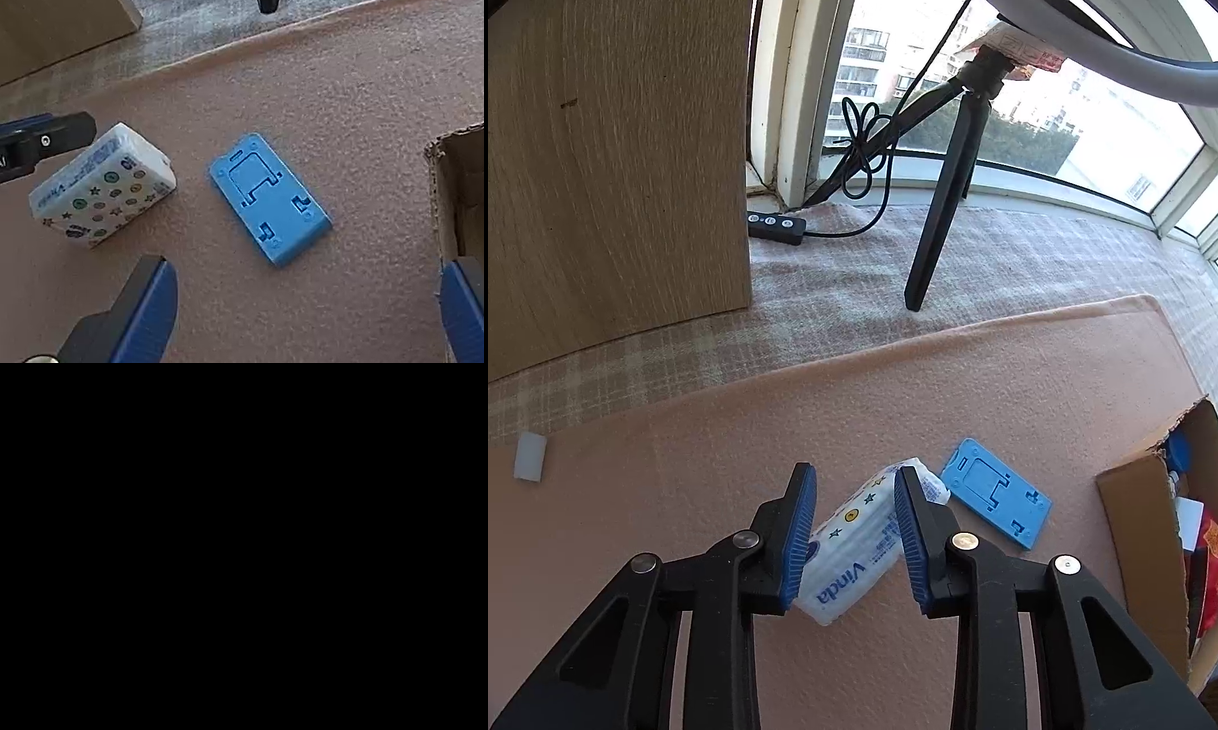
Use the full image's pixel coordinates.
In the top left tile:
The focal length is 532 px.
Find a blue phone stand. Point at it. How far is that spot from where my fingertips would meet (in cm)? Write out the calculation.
Where the fingertips would meet: at (310, 275), depth ≈ 12.9 cm
Blue phone stand: at (268, 198), depth ≈ 27.9 cm
Forward = object depth − fingertip depth = 27.9 − 12.9 = 15.0 cm
Right of the fingertips ≈ -2.1 cm
Down from the fingertips ≈ 0.1 cm
Distance = √(forward² + right² + down²) = √(15.0² + (-2.1)² + 0.1²) = 15.1 cm
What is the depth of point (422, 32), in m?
0.307
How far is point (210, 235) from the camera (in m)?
0.287
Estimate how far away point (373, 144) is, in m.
0.282
